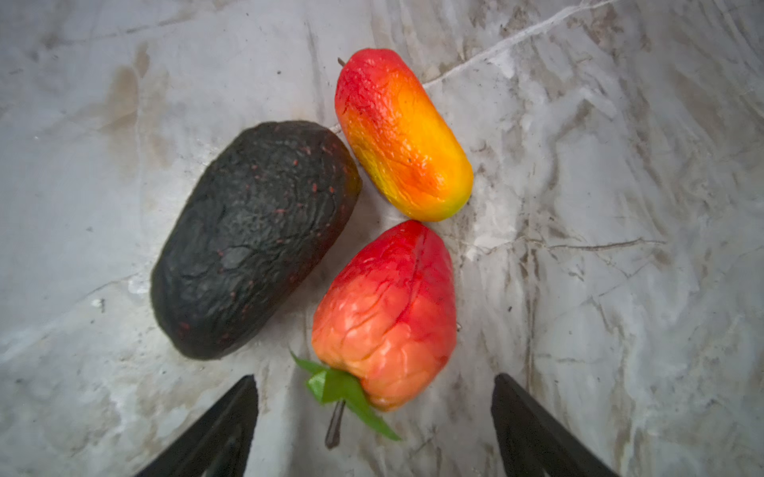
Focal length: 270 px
If the avocado swapped spots with whatever lies at the centre of the frame, would the avocado head left or right? right
If the box drawn around the mango is expanded until it covers the avocado too, which vertical edge of the box stays where it was, the left or right one? right
Which of the avocado or the mango sits with a smaller gap to the image's upper border? the mango
